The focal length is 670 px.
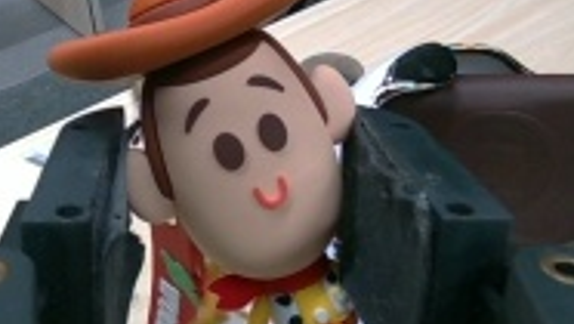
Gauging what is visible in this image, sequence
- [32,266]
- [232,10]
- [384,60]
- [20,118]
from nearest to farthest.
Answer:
1. [32,266]
2. [232,10]
3. [384,60]
4. [20,118]

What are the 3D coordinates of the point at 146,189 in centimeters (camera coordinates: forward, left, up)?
(9.5, 2.0, -0.4)

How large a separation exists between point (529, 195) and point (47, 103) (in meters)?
1.486

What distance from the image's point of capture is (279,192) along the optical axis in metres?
0.090

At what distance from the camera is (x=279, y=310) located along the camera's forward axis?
99 millimetres

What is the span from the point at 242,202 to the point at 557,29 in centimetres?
51.1

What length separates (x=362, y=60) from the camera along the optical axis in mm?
517

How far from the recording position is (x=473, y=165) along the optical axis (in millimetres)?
306

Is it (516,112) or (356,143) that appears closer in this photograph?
(356,143)

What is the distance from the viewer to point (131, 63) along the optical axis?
3.42 inches

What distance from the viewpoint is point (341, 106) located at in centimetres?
10.1

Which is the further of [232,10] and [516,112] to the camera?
[516,112]

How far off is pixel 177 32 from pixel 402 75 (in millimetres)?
217

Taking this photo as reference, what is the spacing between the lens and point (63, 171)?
0.082m

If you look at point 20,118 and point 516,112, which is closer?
point 516,112

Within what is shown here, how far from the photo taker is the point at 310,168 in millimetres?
93

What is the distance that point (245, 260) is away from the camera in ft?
0.302

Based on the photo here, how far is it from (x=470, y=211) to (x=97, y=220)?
42 mm

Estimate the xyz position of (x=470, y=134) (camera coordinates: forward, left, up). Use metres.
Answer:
(0.301, -0.077, 0.012)

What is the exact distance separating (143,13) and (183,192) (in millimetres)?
26

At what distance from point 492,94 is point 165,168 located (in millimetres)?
230

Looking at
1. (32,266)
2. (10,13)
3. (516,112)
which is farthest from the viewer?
(10,13)

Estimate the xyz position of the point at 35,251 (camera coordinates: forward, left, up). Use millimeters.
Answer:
(71, 28, -10)
